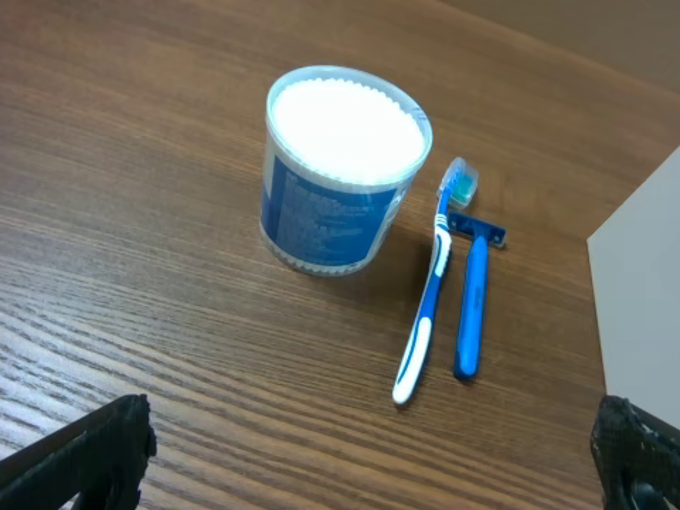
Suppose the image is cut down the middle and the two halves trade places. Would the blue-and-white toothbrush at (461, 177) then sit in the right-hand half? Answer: no
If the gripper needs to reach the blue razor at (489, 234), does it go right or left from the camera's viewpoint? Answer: right
